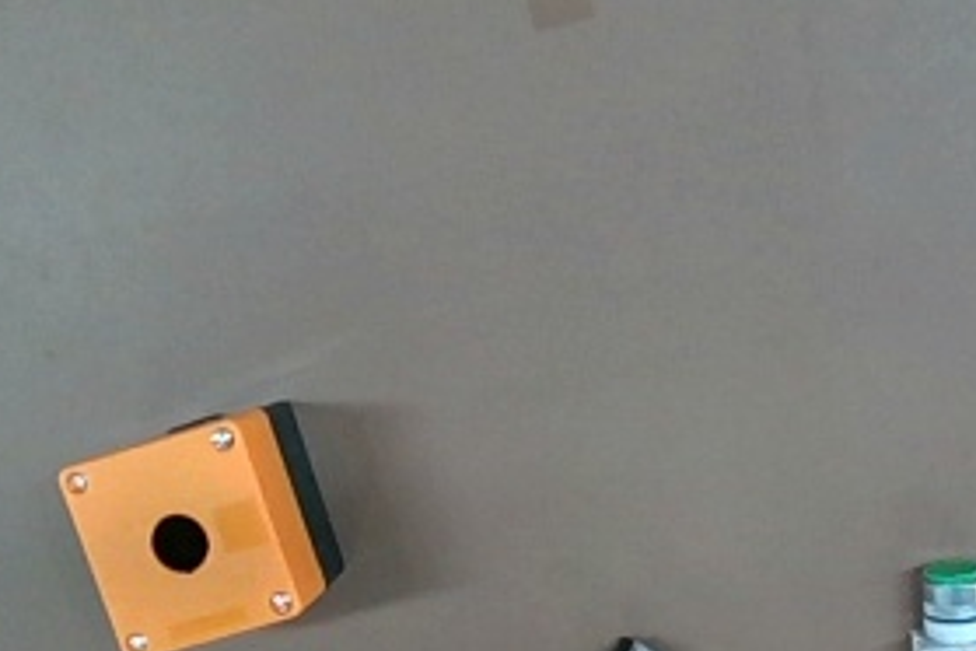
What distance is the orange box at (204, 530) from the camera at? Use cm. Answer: 49.6cm
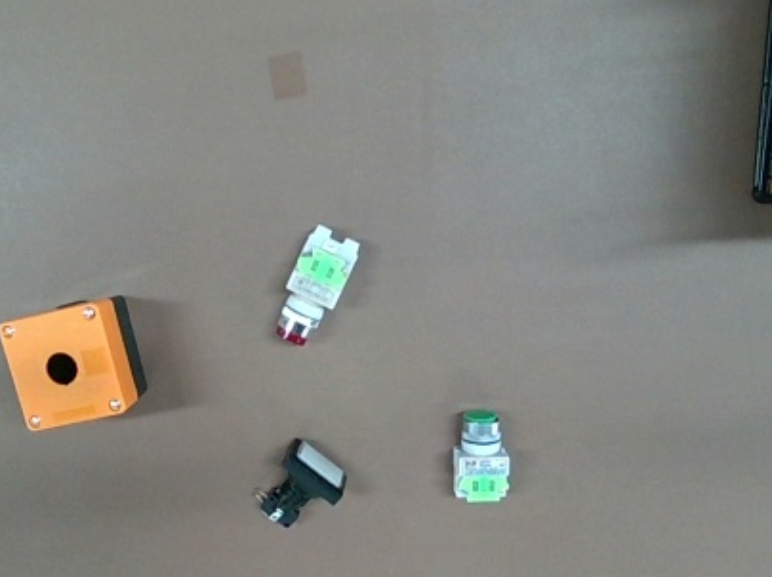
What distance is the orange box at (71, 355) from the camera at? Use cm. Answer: 49.1cm
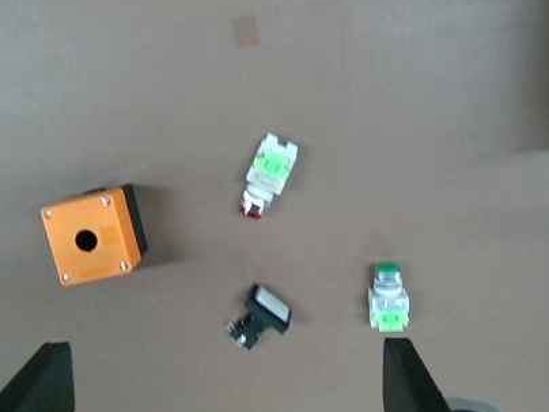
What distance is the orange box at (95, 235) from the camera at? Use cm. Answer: 50.2cm
